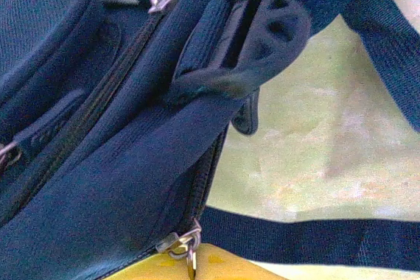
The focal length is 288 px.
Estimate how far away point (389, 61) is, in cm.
16.0
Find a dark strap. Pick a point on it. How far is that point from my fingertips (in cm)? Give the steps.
Where the fingertips would meet: pixel (191, 259), depth ≈ 9.3 cm
Dark strap: pixel (317, 243), depth ≈ 16.2 cm
Ahead = object depth − fingertip depth = 16.2 − 9.3 = 6.9 cm
Right of the fingertips ≈ 7.3 cm
Down from the fingertips ≈ 1.8 cm
Total distance = √(ahead² + right² + down²) = √(6.9² + 7.3² + 1.8²) = 10.2 cm
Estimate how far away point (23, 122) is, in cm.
9.7
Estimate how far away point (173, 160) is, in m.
0.076
